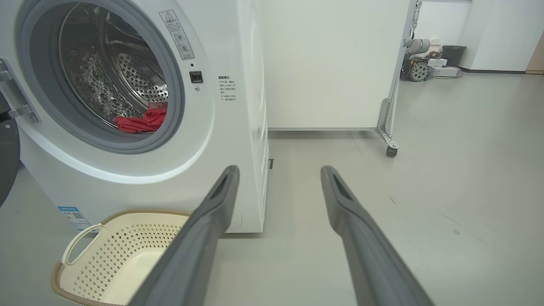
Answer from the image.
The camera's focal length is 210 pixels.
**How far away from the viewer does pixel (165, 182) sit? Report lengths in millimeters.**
Its depth is about 479 millimeters.

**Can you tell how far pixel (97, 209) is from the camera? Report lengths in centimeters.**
Close to 53.7 centimeters.

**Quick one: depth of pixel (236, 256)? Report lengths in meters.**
About 0.545 meters.

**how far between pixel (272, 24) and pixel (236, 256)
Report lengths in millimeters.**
About 828 millimeters, straight-line.

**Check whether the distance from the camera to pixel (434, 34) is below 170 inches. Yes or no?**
Yes.

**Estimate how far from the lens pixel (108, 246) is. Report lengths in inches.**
Its depth is about 19.3 inches.

